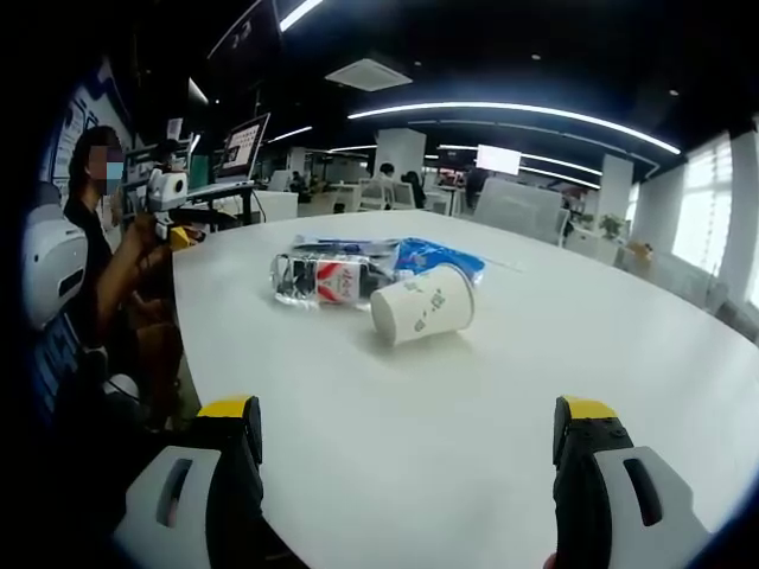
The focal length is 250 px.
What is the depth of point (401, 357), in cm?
22.7
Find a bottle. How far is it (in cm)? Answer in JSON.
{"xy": [321, 279], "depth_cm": 27.5}
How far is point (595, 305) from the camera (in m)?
0.388
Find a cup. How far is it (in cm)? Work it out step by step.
Location: (422, 304)
Edges: (414, 275), (431, 335)
Span in the image = sqrt((431 - 414)^2 + (335 - 275)^2) = 62 px
Actual span ≈ 5.7 cm
Depth = focal length * actual span / span in the image = 250 * 5.7 / 62 = 23.0 cm
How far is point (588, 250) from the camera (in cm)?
247.1
